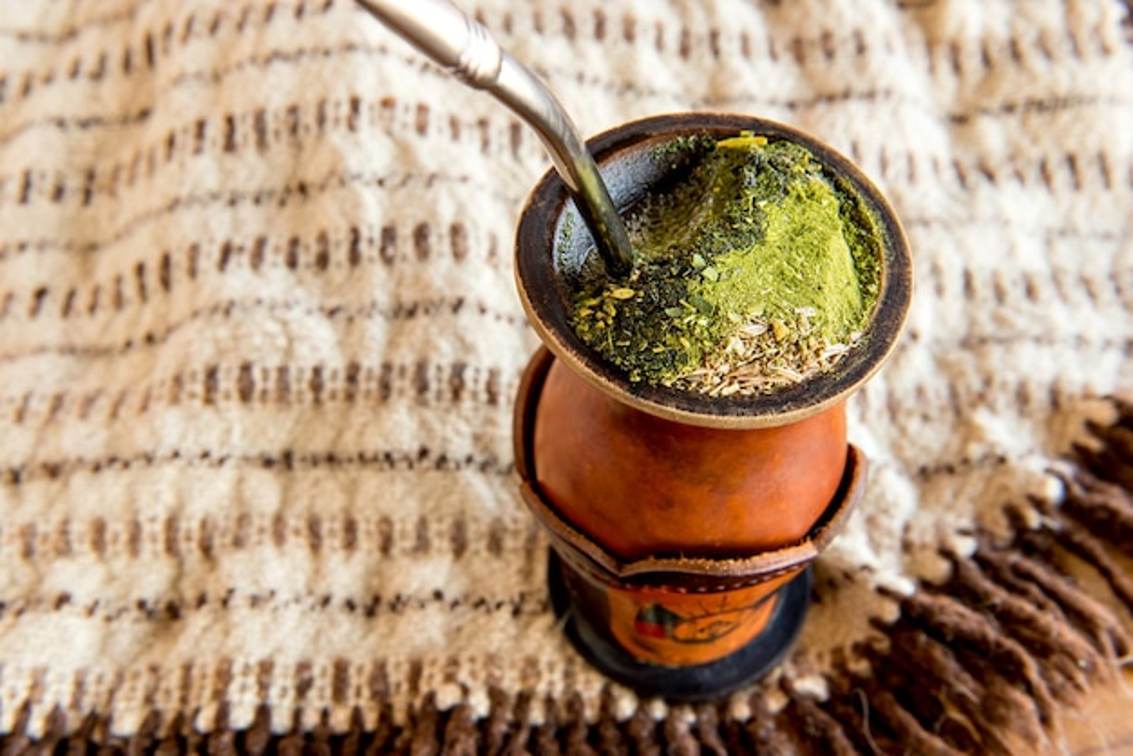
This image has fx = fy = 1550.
Measured from the camera, the dark rim of gourd located at (628, 187) is 32.6 centimeters away.
Relative to the camera, the wooden gourd base located at (683, 675) sits at a depth of 38.6 centimeters.
Of the point at (178, 624) and the point at (634, 103), the shallower in depth is the point at (178, 624).
As the crow flies, the wooden gourd base located at (683, 675) to the point at (634, 103) is 17.6 centimeters.
The z-distance from the camera to the point at (230, 198) is 44.4 centimeters.
Measured from the camera, the point at (87, 304) is 44.8 centimeters away.
